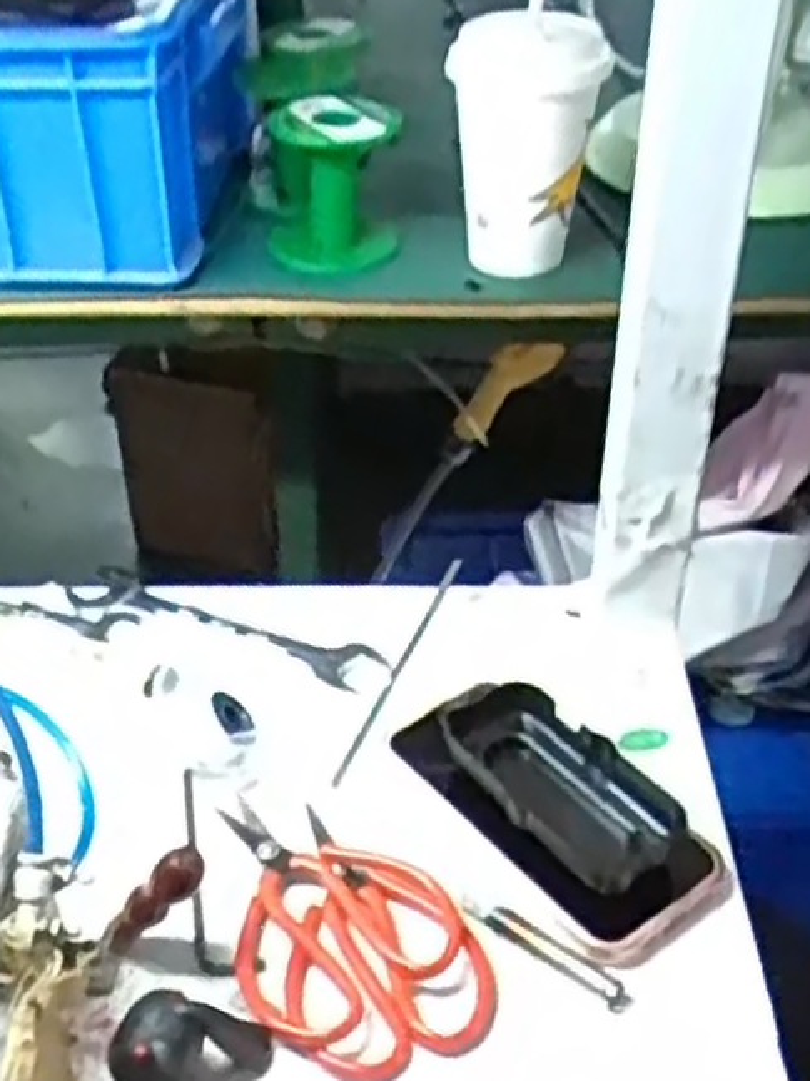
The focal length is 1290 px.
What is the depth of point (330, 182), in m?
0.65
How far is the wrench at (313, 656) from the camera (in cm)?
67.1
